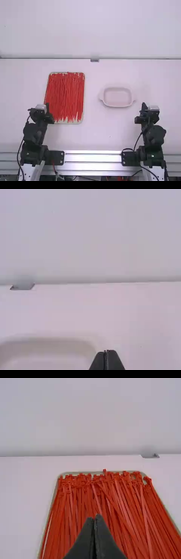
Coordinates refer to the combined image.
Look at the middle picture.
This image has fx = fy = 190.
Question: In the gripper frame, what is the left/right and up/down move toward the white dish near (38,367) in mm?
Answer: Left by 115 millimeters; down by 179 millimeters

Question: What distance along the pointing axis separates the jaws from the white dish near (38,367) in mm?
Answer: 158 millimeters

